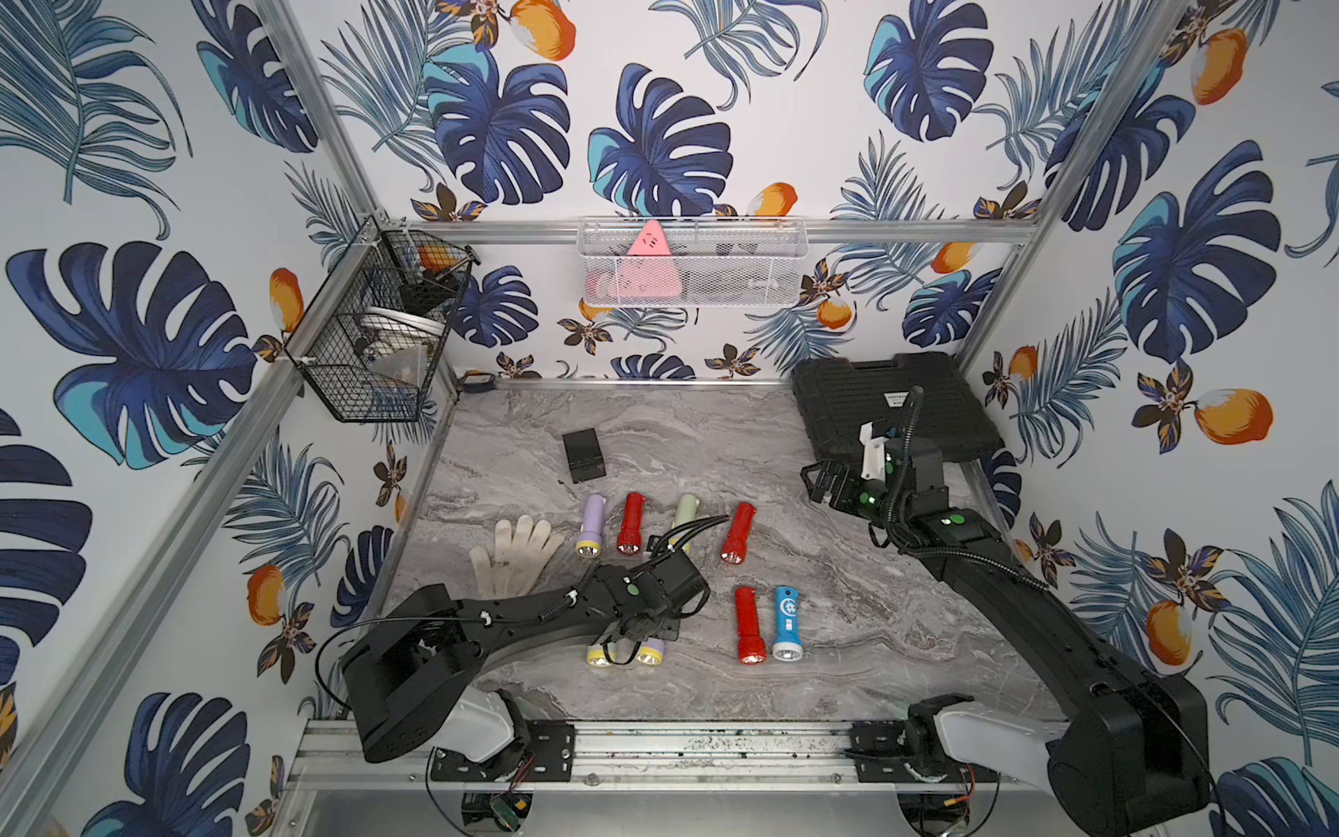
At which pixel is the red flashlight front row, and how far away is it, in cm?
(753, 647), 83.6 cm
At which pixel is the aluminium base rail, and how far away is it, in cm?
(607, 755), 77.3 cm
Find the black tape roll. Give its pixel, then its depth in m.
(475, 380), 1.241 m
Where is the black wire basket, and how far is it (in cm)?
(369, 347), 85.0 cm
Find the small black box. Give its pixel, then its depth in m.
(583, 448), 1.072 m
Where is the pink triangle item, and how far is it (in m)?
(648, 270), 0.921 m
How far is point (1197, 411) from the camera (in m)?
0.67
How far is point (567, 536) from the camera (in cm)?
98.7
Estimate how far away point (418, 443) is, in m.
1.14
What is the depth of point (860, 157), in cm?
86.7
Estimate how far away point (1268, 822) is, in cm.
57.7
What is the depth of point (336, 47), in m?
0.75
